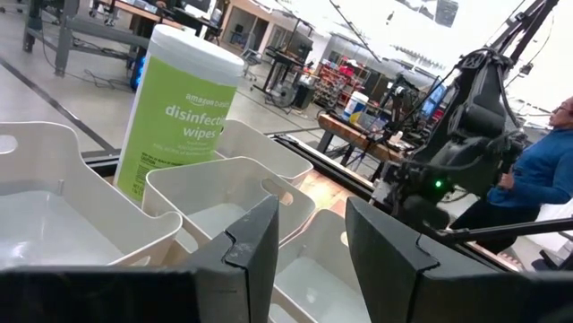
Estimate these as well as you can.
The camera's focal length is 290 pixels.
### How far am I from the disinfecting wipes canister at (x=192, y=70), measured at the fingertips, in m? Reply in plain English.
The separation between the fingertips and the disinfecting wipes canister at (x=192, y=70) measures 0.24 metres.

